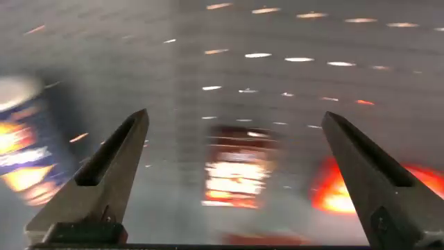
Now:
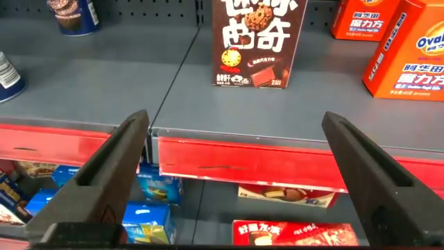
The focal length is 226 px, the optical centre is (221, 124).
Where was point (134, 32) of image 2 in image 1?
hidden
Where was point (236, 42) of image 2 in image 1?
out of view
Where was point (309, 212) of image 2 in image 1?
out of view
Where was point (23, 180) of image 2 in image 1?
out of view
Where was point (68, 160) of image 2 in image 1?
out of view
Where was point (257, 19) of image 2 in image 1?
out of view
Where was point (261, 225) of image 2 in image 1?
out of view
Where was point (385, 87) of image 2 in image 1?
out of view
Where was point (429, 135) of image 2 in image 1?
out of view
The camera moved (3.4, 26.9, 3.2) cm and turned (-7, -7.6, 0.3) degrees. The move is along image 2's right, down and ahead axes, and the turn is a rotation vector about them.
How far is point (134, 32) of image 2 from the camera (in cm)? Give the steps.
In image 1: hidden, so can't triangulate
Estimated depth ~ 42.9 cm
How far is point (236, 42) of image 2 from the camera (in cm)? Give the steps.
In image 1: out of view, so can't triangulate
Estimated depth ~ 24.9 cm
